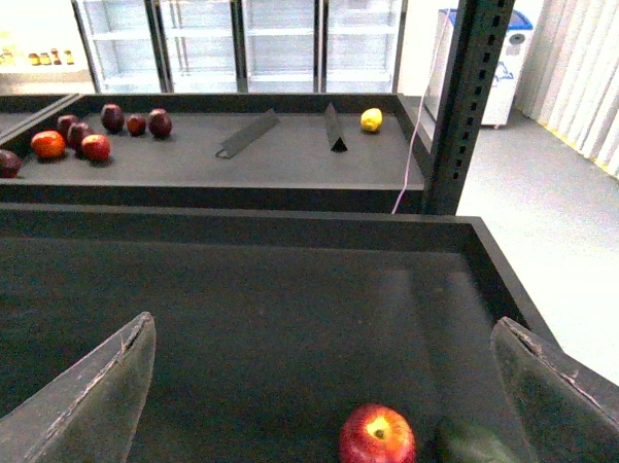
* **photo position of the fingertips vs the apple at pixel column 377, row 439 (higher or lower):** higher
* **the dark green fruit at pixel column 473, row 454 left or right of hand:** right
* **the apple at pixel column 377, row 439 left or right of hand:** right
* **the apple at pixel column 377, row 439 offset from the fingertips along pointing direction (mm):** 188
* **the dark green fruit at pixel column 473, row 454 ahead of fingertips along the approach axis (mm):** 172
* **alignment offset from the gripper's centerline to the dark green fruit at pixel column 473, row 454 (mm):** right: 178 and down: 327
